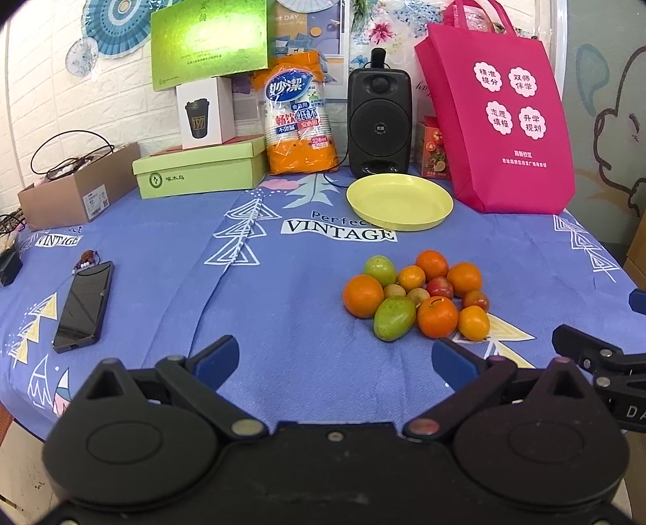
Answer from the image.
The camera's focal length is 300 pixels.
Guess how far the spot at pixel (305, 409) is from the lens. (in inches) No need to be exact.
about 9 in
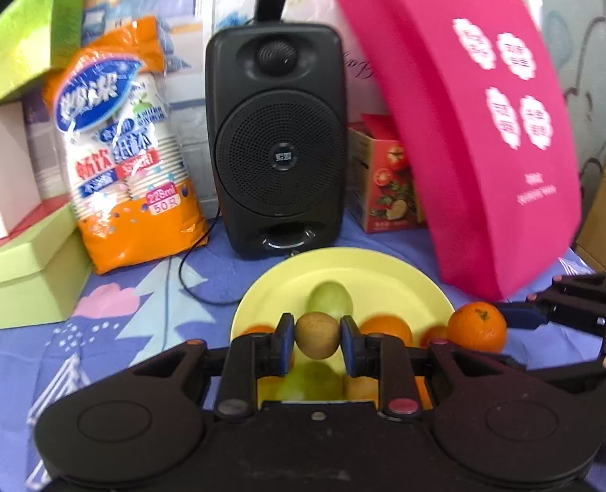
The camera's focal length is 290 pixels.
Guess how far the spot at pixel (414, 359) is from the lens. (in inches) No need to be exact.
about 4 in
